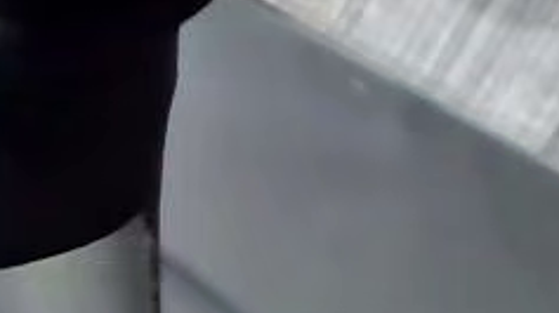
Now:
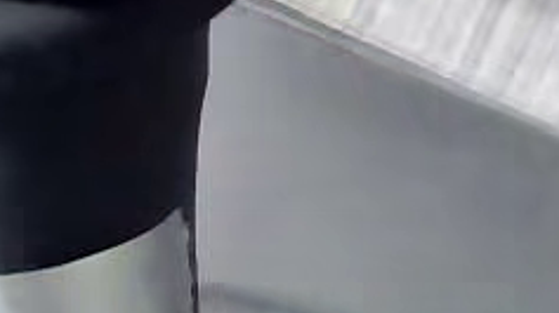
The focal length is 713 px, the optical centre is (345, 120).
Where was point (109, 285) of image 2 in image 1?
on the gripper
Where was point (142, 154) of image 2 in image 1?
on the gripper
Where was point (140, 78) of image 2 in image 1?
on the gripper
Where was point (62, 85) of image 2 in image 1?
on the gripper
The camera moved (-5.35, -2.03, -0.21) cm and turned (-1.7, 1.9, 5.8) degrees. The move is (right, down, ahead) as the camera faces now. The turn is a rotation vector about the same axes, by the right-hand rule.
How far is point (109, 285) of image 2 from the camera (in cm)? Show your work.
Match in image 1: it moves with the camera, so can't triangulate
Depth by eye ≈ 5.9 cm
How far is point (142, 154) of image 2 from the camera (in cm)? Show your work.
Match in image 1: it moves with the camera, so can't triangulate
Depth by eye ≈ 5.7 cm
